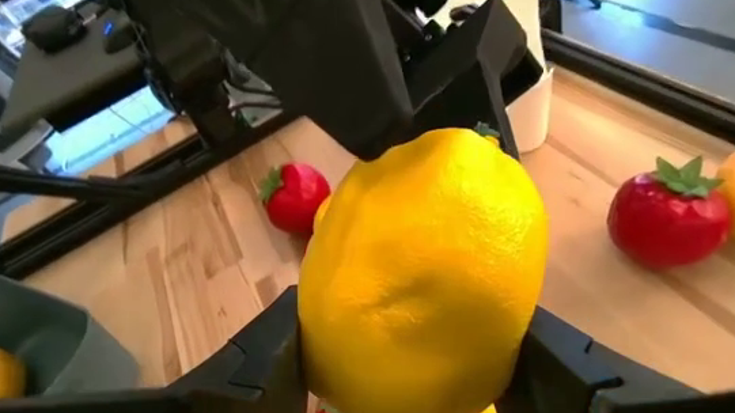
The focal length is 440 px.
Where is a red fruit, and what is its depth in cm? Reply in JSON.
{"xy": [296, 189], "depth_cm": 40.6}
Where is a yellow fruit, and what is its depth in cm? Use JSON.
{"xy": [423, 265], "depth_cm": 7.4}
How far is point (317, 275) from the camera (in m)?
0.084
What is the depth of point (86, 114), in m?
0.771
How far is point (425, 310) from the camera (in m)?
0.076
